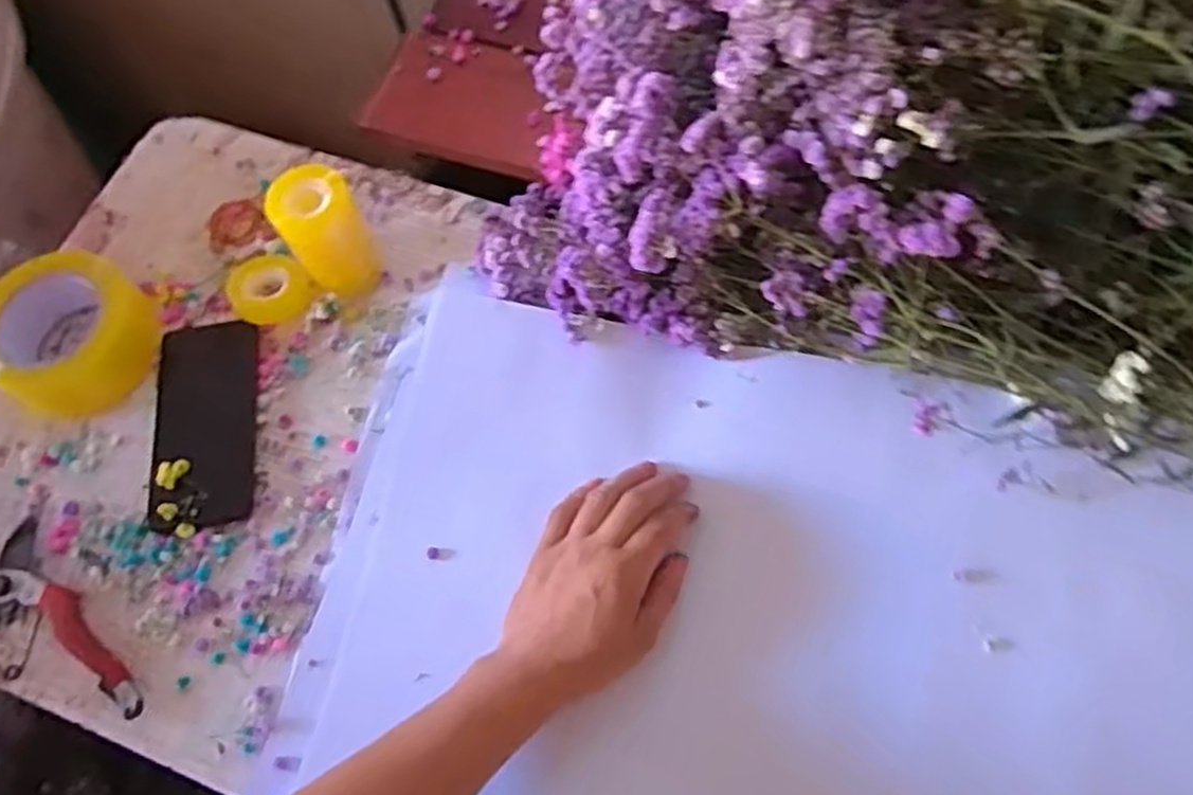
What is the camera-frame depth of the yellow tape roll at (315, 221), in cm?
62.8
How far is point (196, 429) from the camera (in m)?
0.60
